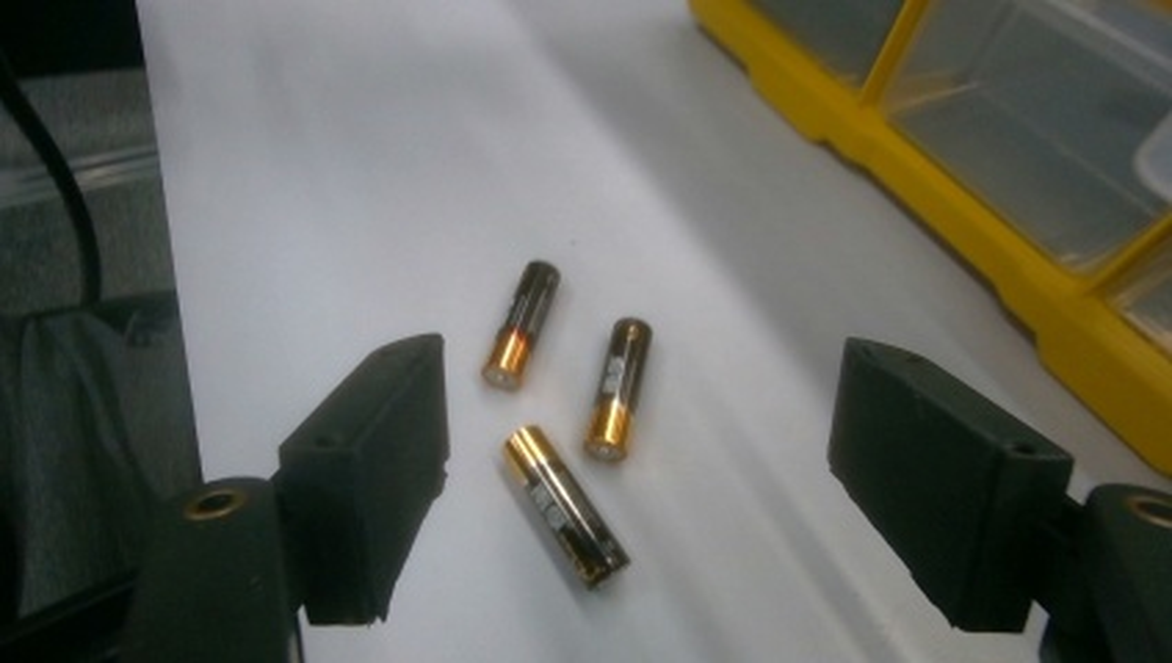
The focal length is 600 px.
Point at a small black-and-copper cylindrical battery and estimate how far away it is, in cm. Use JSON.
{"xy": [592, 548], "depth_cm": 16.1}
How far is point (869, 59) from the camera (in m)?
0.265
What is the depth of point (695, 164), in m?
0.277
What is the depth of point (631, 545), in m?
0.171
